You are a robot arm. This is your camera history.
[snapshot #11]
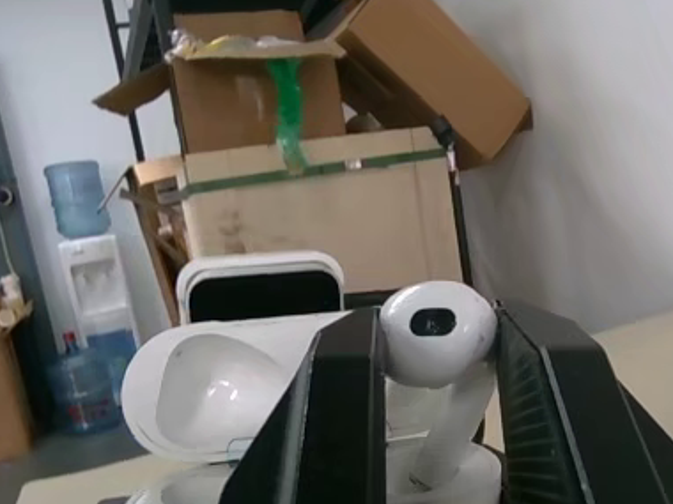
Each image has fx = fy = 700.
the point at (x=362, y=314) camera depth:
9cm.
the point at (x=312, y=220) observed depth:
100cm.
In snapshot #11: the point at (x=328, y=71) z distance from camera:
102cm.
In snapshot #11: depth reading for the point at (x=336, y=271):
21cm.
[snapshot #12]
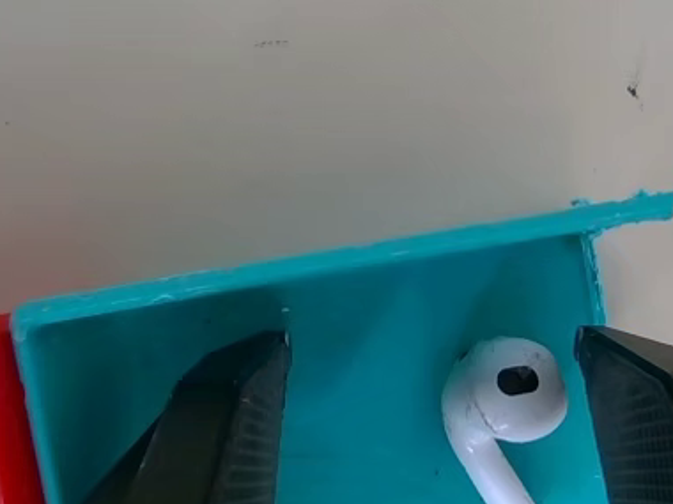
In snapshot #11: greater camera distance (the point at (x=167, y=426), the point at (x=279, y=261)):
The point at (x=279, y=261).
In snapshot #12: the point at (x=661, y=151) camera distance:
12cm.
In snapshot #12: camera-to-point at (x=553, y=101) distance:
11cm.
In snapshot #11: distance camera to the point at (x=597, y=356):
7cm.
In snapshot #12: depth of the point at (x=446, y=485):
11cm.
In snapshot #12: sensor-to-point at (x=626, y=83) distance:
12cm.
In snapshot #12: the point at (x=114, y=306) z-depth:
8cm.
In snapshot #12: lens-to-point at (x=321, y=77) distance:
11cm.
